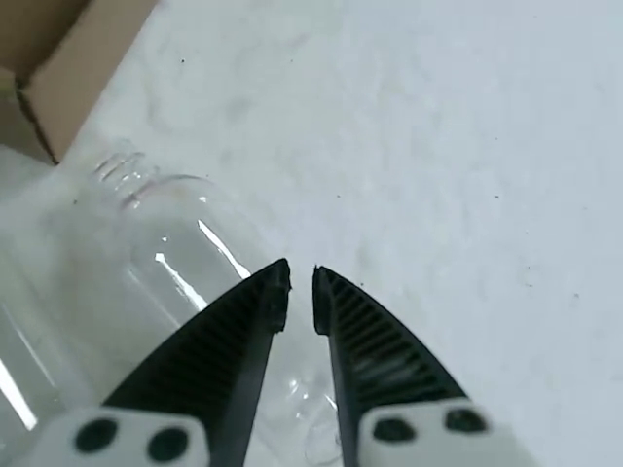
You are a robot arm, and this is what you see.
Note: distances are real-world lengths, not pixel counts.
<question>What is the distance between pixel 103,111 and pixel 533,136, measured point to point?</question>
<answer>20.4cm.</answer>
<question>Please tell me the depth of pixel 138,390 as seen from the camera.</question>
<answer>8.6cm.</answer>
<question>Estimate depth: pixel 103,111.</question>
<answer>16.0cm.</answer>
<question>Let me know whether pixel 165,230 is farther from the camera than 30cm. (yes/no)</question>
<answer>No.</answer>
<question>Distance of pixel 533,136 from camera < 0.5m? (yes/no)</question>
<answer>Yes.</answer>
